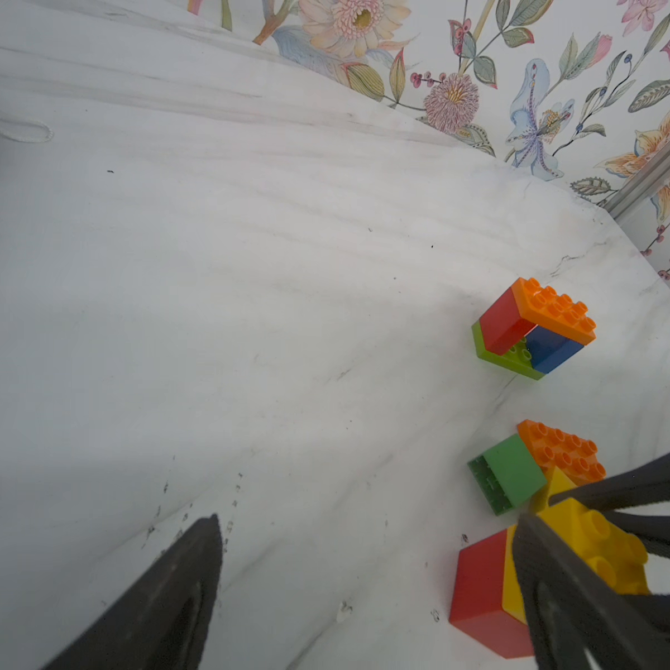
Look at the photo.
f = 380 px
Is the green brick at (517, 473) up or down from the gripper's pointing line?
Down

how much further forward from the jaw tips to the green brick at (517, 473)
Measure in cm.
Roughly 9.8 cm

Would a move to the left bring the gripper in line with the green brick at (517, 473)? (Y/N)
N

